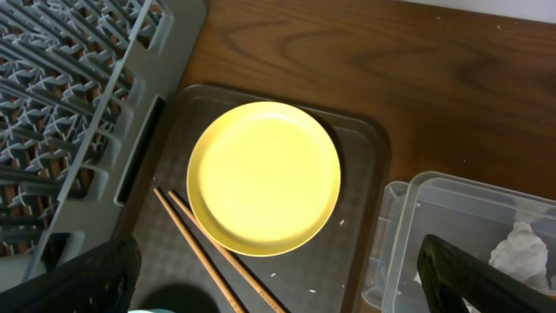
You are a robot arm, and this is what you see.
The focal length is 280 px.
For the chopstick at 188,235, what's the left/right correction for the gripper? (Unit: m)
Answer:
Left 0.109 m.
For the plate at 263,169, what's the left/right correction for the gripper? (Unit: m)
Answer:
Left 0.016 m.
How far must you still advance to be level with the chopstick at 188,235? (Unit: m)
Answer:
0.202 m.
How far does the plate lie from the point of view of this shot? (Unit: m)
Answer:
0.354 m.
